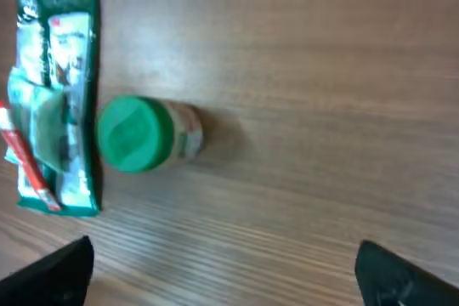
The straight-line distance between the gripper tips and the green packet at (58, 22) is 0.370 meters.
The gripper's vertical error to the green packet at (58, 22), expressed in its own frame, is 0.077 meters up.
